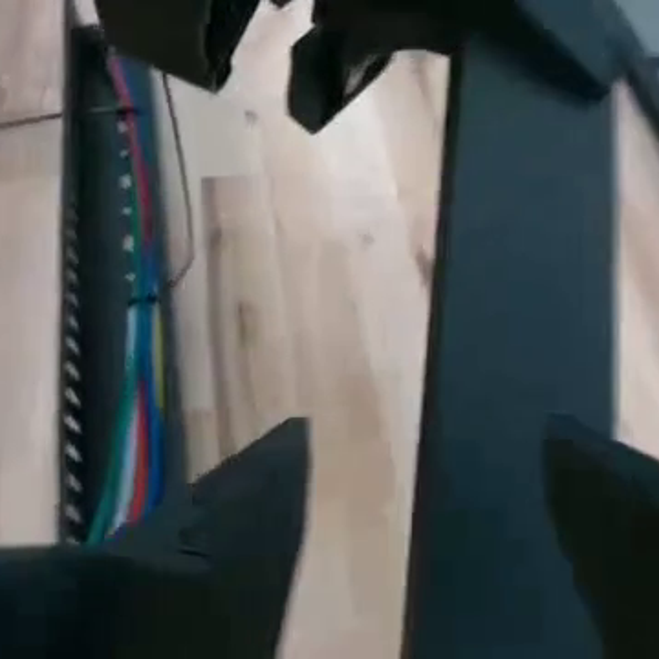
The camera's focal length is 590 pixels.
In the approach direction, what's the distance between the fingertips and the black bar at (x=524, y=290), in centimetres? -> 4.5 centimetres
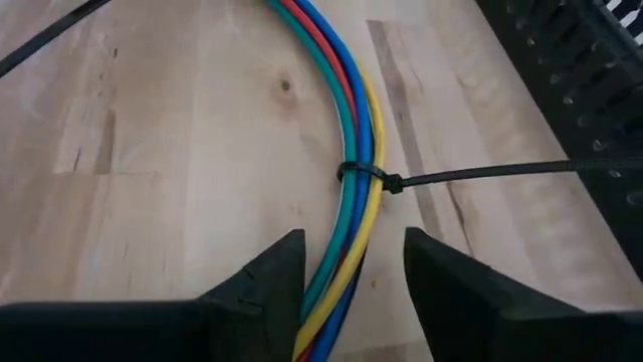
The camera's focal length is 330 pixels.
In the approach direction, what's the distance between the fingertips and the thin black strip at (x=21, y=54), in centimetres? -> 4.6 centimetres
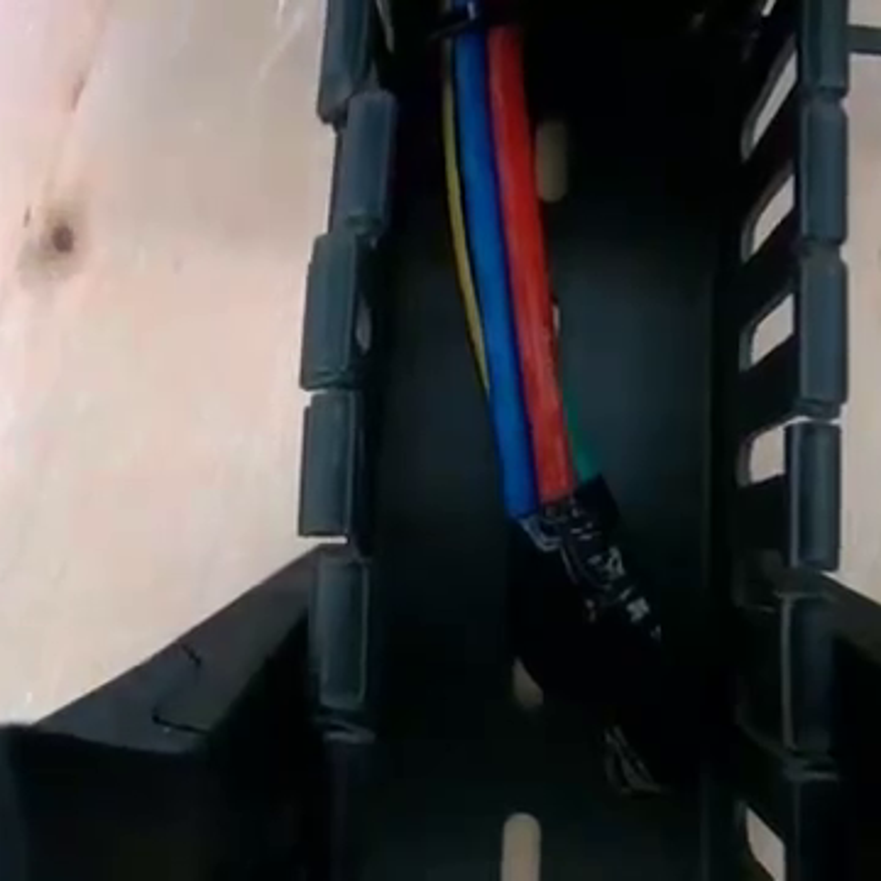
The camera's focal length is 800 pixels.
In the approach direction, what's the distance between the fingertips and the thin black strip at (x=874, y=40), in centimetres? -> 3.0 centimetres
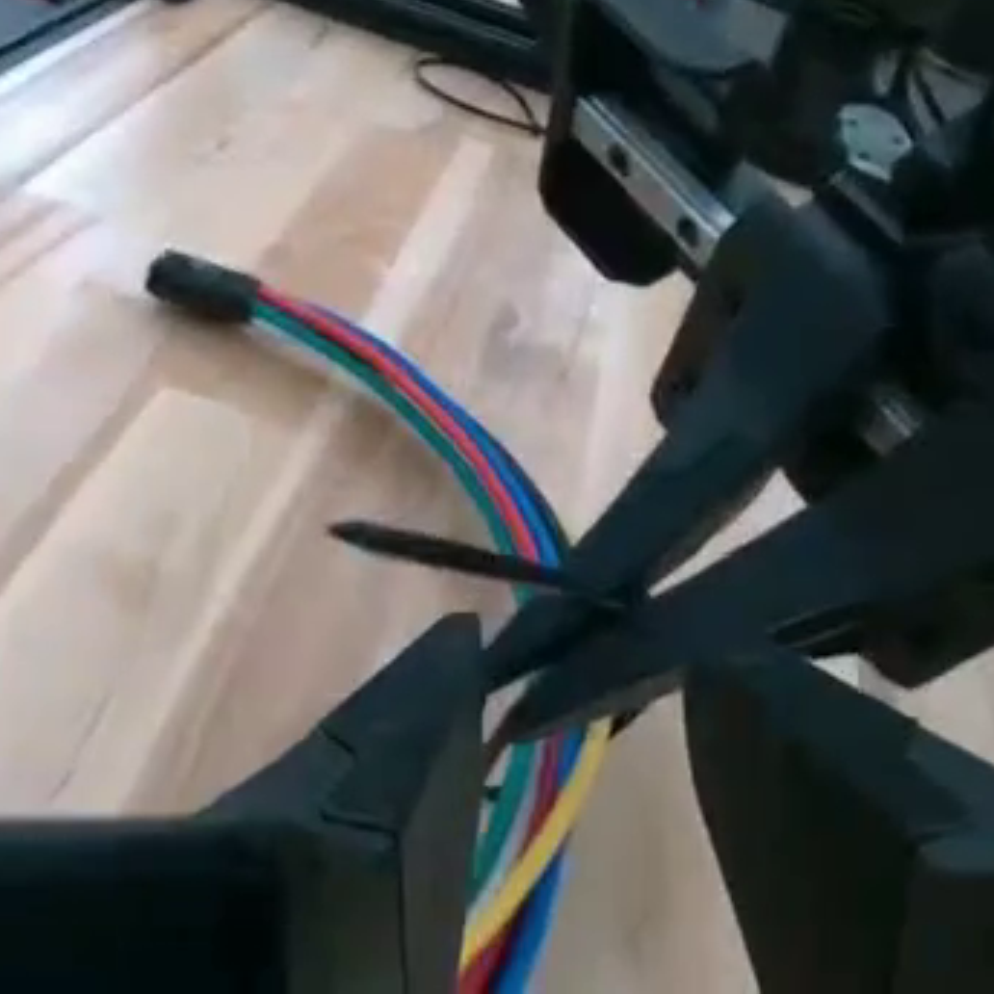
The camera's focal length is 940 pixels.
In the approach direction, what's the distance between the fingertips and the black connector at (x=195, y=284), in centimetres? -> 20.6 centimetres
